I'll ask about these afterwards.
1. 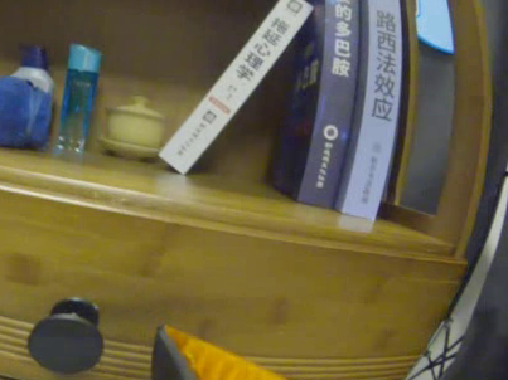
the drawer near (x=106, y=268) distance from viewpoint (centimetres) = 21.0
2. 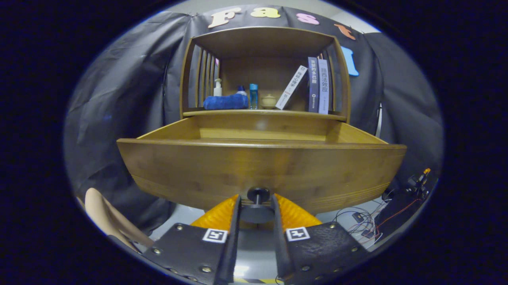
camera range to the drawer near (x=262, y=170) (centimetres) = 13.9
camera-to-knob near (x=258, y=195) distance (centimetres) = 14.2
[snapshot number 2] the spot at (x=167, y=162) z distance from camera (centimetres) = 14.4
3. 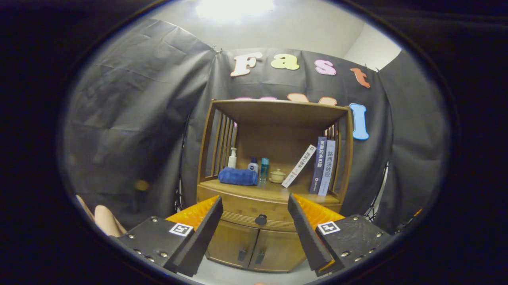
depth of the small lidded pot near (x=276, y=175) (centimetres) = 63.5
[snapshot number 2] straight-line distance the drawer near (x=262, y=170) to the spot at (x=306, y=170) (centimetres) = 5.0
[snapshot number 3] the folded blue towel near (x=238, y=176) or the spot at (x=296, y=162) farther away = spot at (x=296, y=162)
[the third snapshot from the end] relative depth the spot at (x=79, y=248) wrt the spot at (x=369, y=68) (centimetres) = -14.0
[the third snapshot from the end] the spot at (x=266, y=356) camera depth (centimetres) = 25.5
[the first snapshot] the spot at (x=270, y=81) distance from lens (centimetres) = 57.9
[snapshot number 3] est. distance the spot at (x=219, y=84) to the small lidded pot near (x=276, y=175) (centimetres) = 89.4
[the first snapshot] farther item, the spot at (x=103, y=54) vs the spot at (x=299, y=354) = spot at (x=103, y=54)
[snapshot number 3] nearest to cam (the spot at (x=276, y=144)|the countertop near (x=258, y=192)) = countertop near (x=258, y=192)
